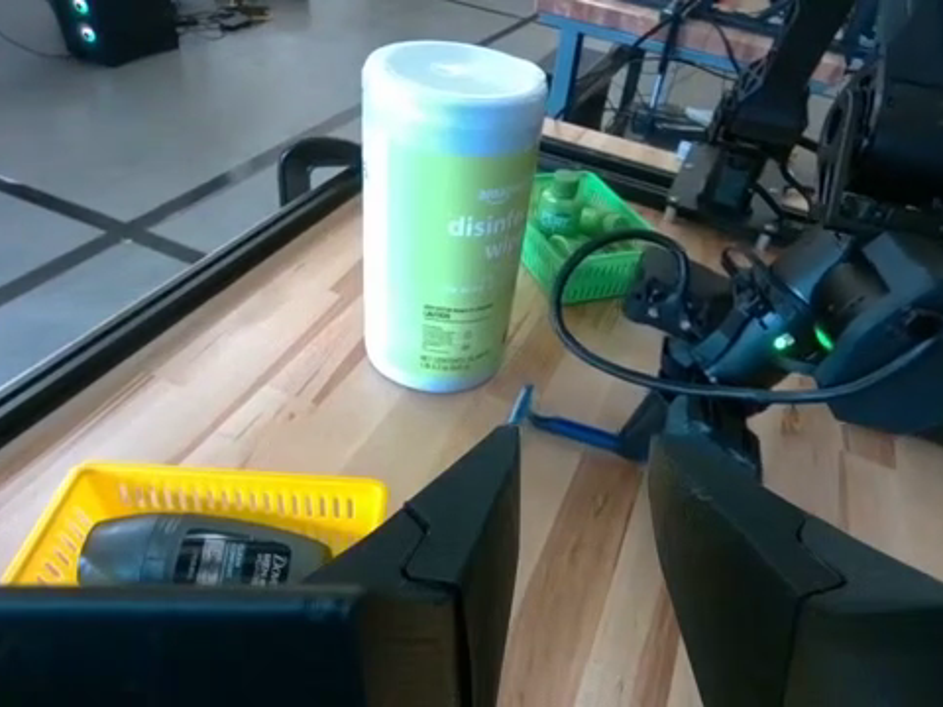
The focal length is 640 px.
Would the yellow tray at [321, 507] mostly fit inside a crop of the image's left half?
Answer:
yes
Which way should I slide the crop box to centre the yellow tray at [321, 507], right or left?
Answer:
left
